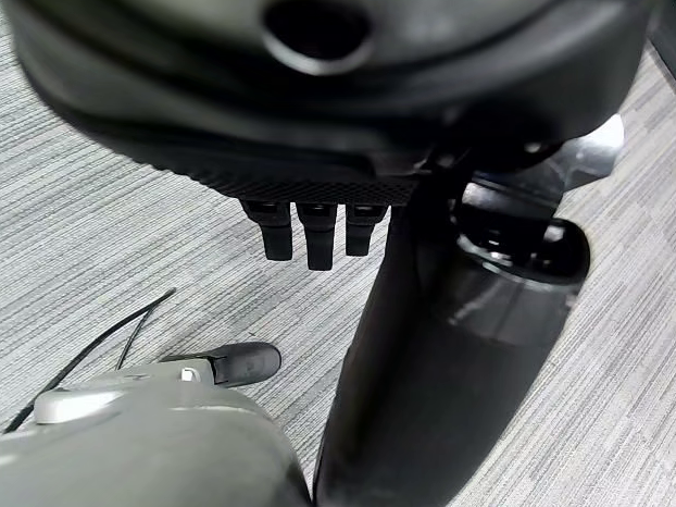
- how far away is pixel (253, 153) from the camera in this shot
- Close to 0.070 meters.
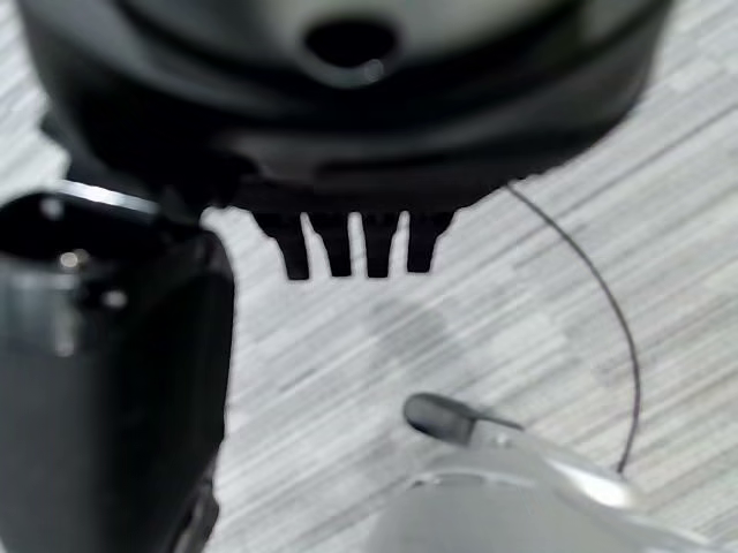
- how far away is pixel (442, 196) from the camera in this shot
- Close to 0.078 meters.
